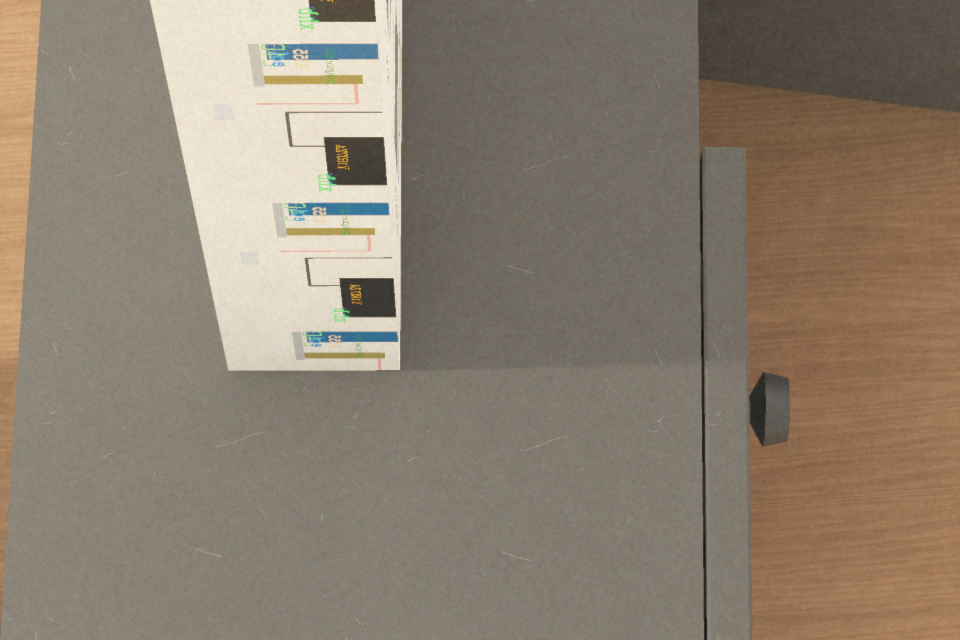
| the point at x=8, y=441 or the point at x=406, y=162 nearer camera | The point at x=406, y=162 |
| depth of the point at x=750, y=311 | 1457 mm |
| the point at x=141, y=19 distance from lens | 1111 mm |
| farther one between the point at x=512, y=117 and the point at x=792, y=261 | The point at x=792, y=261 |
